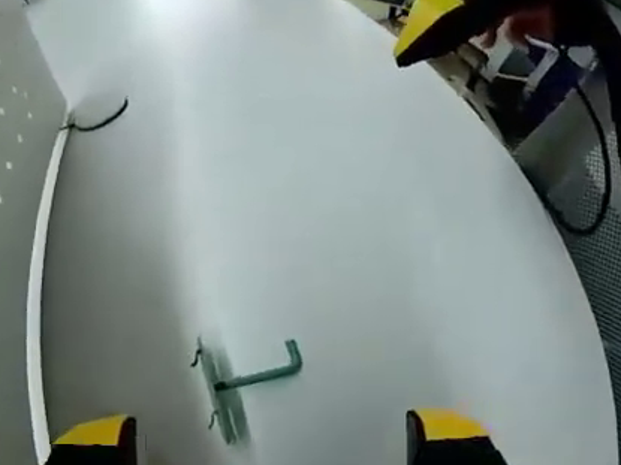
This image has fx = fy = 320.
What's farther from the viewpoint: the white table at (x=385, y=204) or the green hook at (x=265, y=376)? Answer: white table
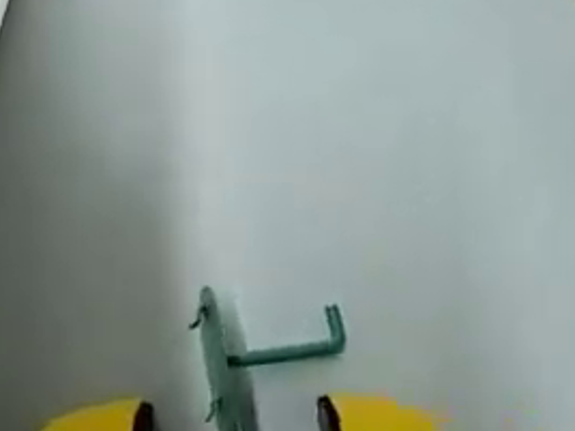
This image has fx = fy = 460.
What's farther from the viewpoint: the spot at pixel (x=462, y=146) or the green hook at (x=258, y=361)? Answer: spot at pixel (x=462, y=146)
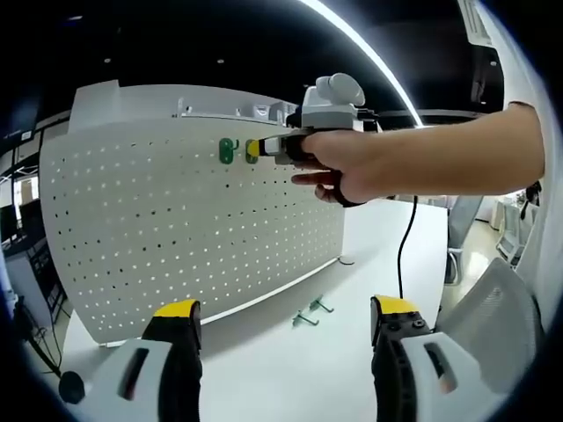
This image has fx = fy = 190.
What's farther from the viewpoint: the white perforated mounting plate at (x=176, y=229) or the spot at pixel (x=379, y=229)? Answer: spot at pixel (x=379, y=229)
